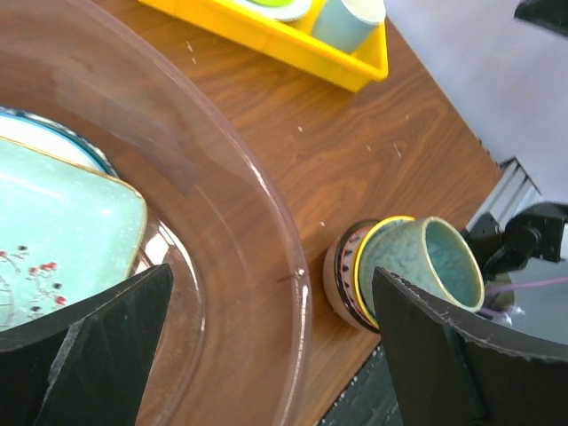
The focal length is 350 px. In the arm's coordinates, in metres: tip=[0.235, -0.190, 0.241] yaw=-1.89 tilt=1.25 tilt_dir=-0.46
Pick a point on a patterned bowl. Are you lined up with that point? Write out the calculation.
Patterned bowl: pixel (339, 277)
Spot straight below the gripper: (183, 318)
Gap right in the picture ≈ 0.147 m
Gap up in the picture ≈ 0.042 m
Picture right, in the arm's axes = (cos(yaw), sin(yaw)) = (cos(-1.89), sin(-1.89)) = (-0.314, -0.949)
Picture up, in the arm's axes = (-sin(yaw), cos(yaw)) = (0.949, -0.314)
Move = gap right × picture right + gap up × picture up = 0.147 × (-0.314, -0.949) + 0.042 × (0.949, -0.314) = (-0.006, -0.153) m
Goal = tip + move = (0.235, -0.190) + (-0.006, -0.153) = (0.229, -0.343) m
Distance to move = √((-0.006)² + (-0.153)²) = 0.153 m
Lined up (within 0.02 m)? 0.153 ≥ 0.02, so no
